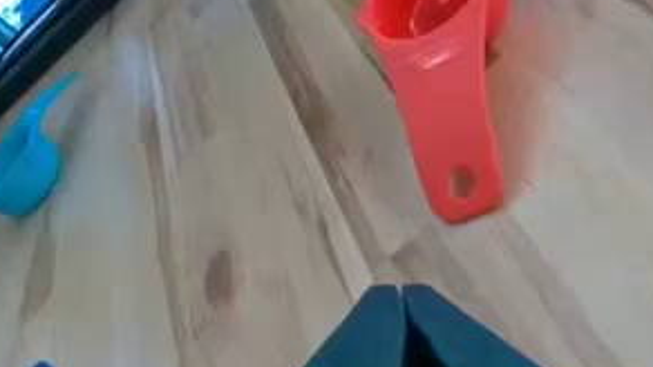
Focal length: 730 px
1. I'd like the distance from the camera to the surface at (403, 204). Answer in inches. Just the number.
10.9
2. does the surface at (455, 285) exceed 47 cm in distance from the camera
No
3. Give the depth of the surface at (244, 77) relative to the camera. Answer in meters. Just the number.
0.425
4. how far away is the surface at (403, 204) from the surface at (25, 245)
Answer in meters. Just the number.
0.321
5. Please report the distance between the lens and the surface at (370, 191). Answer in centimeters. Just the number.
29.4
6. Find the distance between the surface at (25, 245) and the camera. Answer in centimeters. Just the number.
49.4
